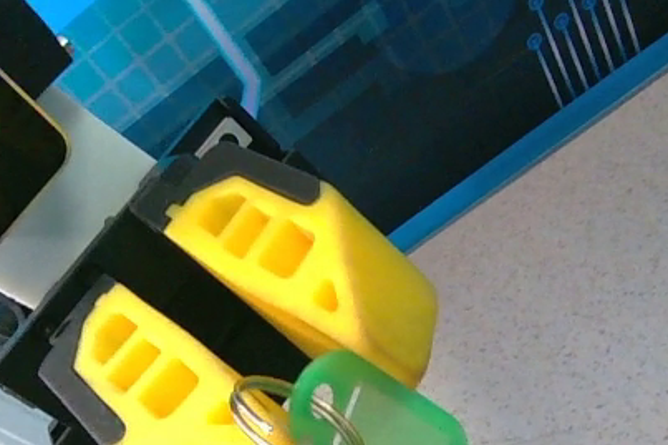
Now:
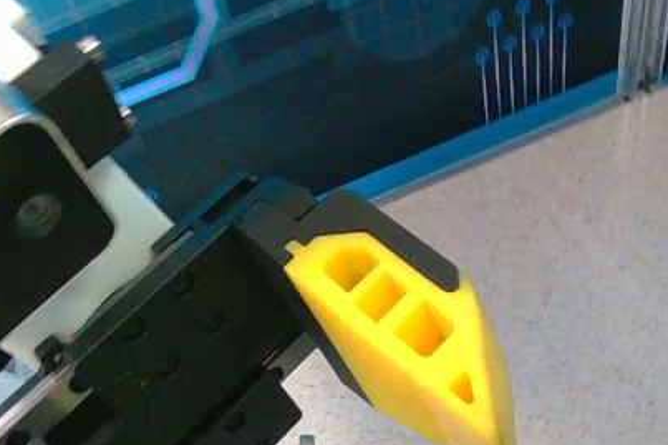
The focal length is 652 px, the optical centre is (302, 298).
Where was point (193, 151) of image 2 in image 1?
hidden
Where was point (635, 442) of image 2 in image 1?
out of view
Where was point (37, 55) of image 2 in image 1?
moved
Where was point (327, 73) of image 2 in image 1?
[378, 103]
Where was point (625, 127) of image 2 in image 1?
out of view
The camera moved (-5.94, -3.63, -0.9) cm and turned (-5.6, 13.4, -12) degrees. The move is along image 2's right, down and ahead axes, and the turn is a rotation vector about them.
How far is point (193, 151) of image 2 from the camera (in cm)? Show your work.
Match in image 1: hidden, so can't triangulate
Depth by eye ≈ 74.2 cm
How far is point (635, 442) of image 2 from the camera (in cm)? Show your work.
Match in image 1: out of view, so can't triangulate
Depth by eye ≈ 50.4 cm
